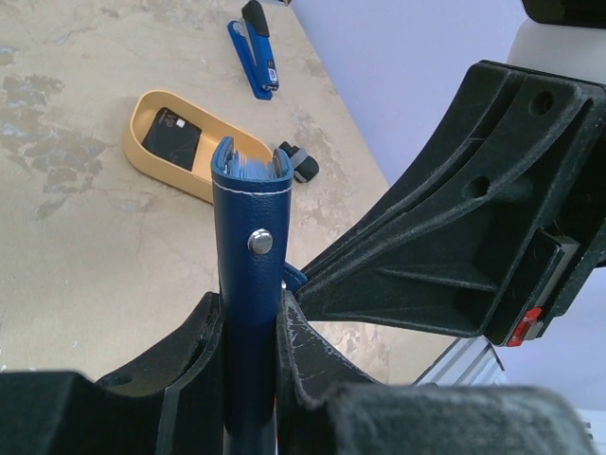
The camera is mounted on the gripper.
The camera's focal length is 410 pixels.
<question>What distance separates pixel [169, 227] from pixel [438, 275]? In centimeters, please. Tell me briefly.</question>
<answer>Somewhere around 35.6 cm.</answer>
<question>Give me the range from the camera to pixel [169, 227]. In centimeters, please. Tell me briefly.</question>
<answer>45.3 cm.</answer>
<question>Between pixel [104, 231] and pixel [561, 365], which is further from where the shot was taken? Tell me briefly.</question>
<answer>Pixel [561, 365] sits farther back.</answer>
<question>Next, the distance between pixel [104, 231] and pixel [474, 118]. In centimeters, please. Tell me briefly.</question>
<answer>roughly 36.7 cm</answer>
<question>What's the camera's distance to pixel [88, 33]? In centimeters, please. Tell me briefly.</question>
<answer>Roughly 48.9 cm from the viewpoint.</answer>
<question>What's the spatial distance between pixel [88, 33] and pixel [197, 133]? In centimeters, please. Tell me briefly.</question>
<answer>~18.4 cm</answer>
